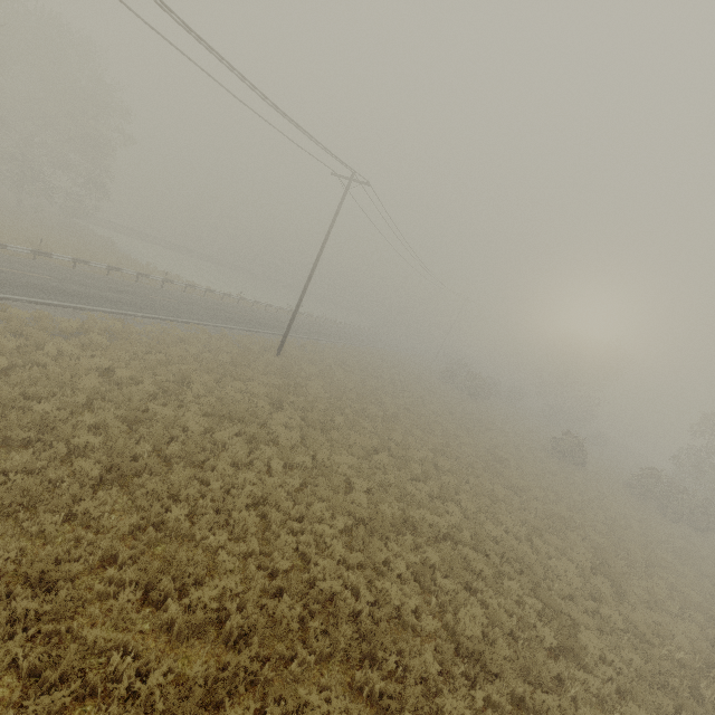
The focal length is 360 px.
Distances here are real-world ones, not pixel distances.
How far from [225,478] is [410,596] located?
5582mm

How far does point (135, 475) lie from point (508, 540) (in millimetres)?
11840

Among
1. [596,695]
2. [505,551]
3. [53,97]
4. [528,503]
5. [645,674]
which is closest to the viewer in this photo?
[596,695]

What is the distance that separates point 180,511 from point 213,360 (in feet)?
34.5

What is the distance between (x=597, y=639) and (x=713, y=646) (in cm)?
718

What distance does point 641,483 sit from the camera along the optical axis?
94.8 feet

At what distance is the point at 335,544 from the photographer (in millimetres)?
8641

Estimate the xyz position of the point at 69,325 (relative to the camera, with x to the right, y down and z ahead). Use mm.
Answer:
(-11561, -1280, 14367)

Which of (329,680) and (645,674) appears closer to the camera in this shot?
(329,680)

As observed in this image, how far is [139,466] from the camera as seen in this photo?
858cm

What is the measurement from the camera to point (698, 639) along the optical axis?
1198 cm

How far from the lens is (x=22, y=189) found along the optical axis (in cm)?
2956

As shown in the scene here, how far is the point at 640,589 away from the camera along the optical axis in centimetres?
1311

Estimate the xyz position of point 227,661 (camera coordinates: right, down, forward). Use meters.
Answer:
(-2.08, 4.86, 5.70)

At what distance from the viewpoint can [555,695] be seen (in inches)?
285

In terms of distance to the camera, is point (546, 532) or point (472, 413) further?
point (472, 413)

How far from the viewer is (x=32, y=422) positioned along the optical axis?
27.5ft

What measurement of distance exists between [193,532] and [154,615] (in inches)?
74.9

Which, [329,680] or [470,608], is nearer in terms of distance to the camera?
[329,680]

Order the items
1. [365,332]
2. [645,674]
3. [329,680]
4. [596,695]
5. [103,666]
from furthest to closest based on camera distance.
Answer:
[365,332]
[645,674]
[596,695]
[329,680]
[103,666]

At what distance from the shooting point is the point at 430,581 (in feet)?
31.7

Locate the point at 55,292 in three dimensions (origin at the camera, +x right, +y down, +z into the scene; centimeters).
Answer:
(-1442, -312, 1706)
